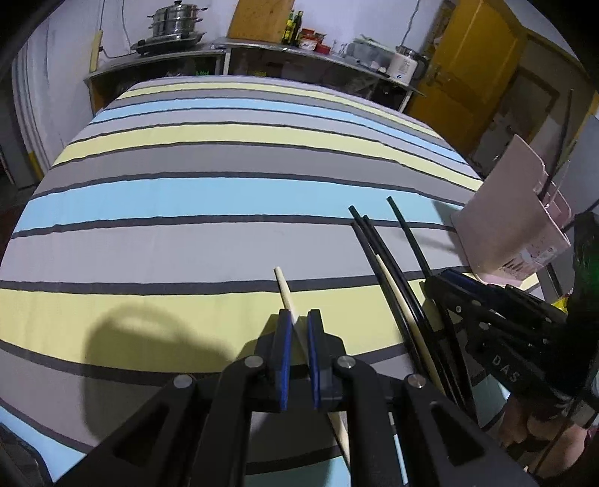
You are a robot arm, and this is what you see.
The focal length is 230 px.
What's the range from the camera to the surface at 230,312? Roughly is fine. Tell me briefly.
Somewhere near 12 centimeters.
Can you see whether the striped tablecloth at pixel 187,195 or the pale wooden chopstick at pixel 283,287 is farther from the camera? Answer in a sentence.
I think the striped tablecloth.
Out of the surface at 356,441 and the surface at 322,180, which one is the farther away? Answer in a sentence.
The surface at 322,180, it's more distant.
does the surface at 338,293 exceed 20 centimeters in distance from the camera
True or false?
False.
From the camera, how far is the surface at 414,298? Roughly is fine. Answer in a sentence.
The camera is 15 centimeters from the surface at 414,298.
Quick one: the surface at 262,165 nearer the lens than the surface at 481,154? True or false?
True.
